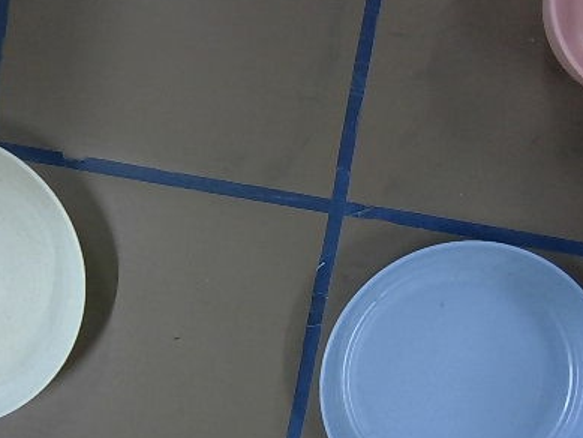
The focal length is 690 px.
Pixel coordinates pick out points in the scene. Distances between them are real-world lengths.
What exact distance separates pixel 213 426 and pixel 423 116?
0.866ft

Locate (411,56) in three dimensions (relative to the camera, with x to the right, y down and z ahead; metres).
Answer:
(0.081, -0.110, 0.480)

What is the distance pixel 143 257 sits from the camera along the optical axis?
1.576 feet

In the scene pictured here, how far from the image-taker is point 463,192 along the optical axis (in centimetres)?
48.7

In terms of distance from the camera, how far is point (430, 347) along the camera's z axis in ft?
1.61

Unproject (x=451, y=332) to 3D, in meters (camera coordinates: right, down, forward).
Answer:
(0.113, 0.080, 0.490)

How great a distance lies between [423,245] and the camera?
0.49 meters

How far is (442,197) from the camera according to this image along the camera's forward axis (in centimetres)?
48.7

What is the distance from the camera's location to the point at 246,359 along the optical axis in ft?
1.60

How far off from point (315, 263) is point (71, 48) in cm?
22.2

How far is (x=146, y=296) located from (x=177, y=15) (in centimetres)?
19.3

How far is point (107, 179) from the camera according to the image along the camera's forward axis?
0.48 m

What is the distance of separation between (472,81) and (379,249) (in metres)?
0.13

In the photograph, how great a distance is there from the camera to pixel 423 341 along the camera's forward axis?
0.49 metres

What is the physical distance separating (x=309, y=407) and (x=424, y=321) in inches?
4.04

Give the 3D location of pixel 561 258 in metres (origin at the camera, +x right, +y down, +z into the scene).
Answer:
(0.189, 0.028, 0.493)

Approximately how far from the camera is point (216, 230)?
1.580ft

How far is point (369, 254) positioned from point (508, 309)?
10.6 cm
